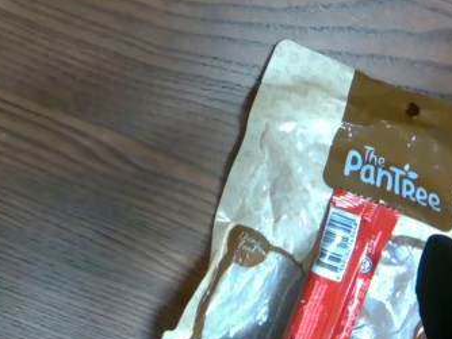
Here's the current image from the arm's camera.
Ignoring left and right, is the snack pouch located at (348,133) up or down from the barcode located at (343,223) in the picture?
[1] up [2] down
[1] up
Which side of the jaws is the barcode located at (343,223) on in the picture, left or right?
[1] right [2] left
[1] right
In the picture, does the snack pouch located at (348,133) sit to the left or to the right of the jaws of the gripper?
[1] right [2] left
[1] right
